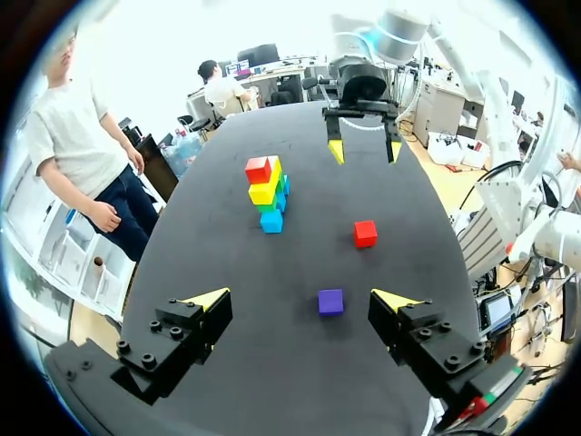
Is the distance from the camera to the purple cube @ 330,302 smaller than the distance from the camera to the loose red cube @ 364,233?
yes
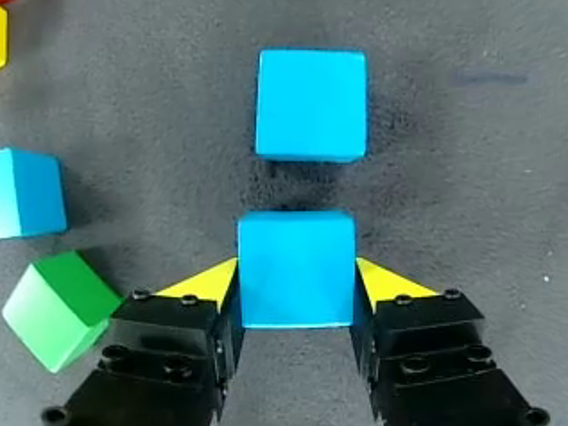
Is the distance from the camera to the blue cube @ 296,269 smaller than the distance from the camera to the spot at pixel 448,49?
yes
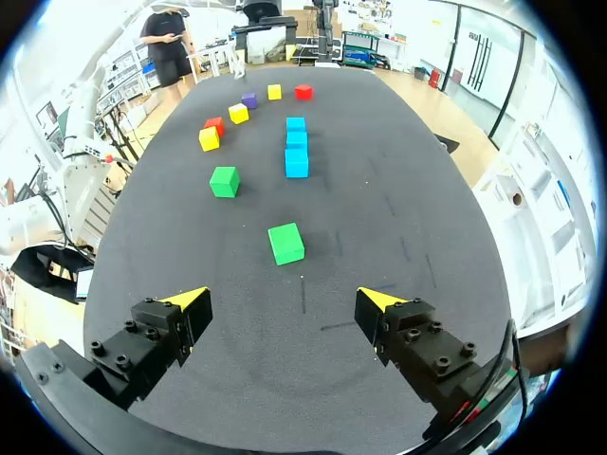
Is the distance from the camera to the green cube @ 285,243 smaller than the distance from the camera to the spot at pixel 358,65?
yes
